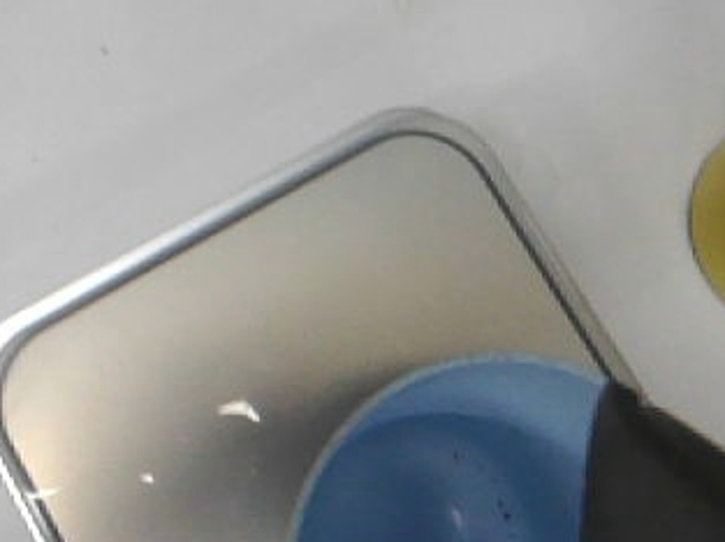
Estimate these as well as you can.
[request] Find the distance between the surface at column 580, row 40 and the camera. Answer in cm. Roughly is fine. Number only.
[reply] 33
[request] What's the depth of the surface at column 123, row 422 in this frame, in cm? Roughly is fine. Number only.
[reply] 26
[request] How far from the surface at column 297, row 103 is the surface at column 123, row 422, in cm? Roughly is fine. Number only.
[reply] 10
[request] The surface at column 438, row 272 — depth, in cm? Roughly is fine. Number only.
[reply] 27
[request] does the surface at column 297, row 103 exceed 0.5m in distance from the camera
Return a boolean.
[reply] False
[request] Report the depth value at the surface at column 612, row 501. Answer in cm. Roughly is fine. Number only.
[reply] 11
